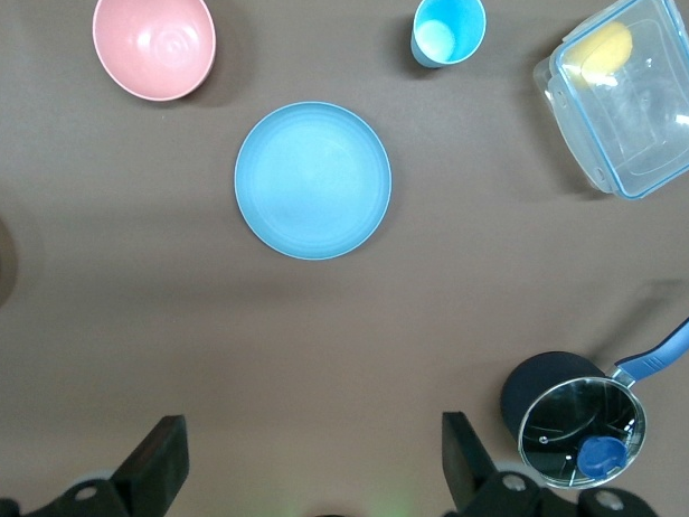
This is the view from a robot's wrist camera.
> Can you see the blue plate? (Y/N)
Y
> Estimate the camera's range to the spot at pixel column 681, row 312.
roughly 24.0 inches
